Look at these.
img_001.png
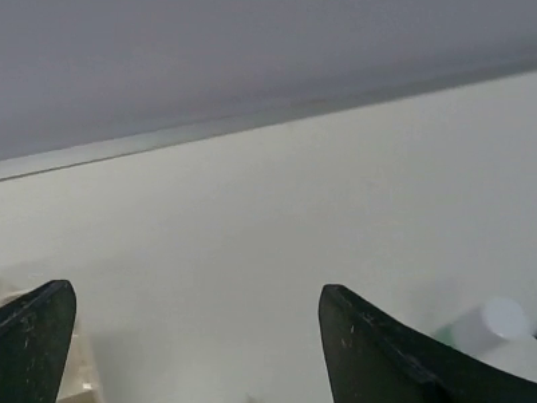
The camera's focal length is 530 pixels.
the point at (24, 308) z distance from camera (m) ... 0.11
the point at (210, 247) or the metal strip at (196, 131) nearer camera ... point at (210, 247)
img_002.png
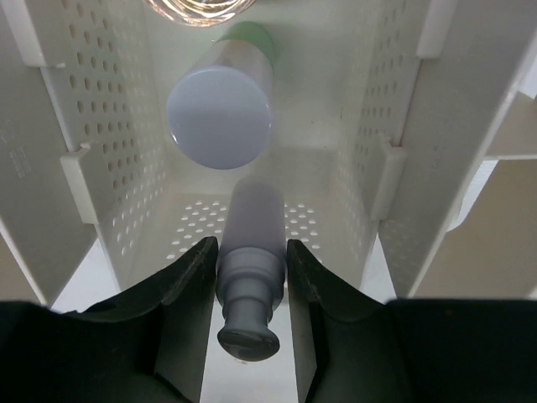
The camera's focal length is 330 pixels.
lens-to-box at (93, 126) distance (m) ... 0.13
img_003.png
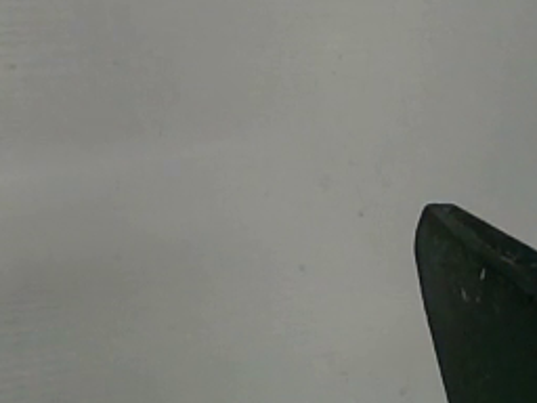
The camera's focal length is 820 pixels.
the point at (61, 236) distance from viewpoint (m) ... 0.32
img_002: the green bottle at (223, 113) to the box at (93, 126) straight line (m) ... 0.07
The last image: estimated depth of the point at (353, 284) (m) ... 0.39
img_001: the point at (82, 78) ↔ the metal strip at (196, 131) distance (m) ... 0.14
